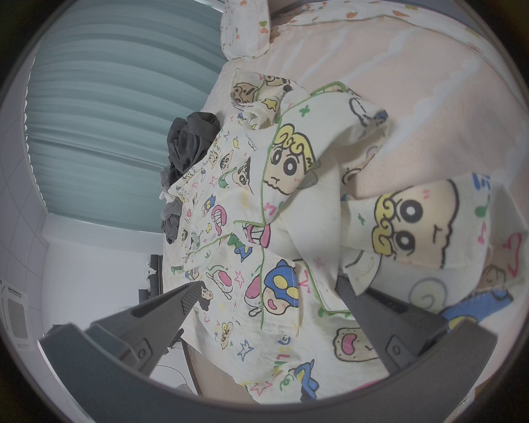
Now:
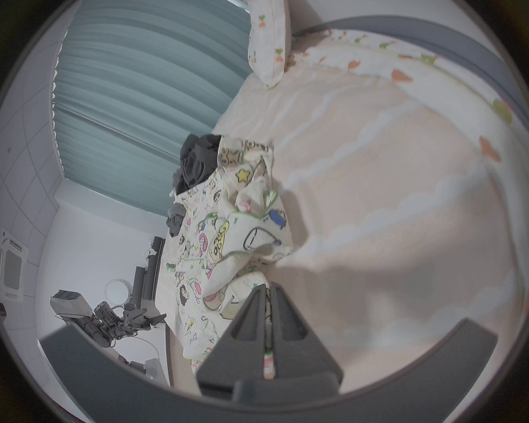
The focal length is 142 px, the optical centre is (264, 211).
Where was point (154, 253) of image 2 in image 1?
[154, 272]
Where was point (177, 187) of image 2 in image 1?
[168, 182]
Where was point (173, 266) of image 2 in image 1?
[180, 267]
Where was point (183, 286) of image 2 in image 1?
[201, 283]
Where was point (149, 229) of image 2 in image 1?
[144, 248]
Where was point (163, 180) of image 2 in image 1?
[149, 193]
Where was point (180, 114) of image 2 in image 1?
[156, 119]
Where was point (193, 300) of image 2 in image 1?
[220, 297]
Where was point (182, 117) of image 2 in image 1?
[159, 122]
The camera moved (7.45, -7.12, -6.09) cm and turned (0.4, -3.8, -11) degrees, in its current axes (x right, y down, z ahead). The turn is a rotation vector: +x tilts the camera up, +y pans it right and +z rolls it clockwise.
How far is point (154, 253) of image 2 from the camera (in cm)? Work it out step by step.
Same point in image 1: (154, 272)
Lens distortion: too large to triangulate
Estimated depth ≈ 218.9 cm
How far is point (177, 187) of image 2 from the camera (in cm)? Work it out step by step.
Same point in image 1: (168, 182)
Lens distortion: too large to triangulate
Estimated depth ≈ 50.2 cm
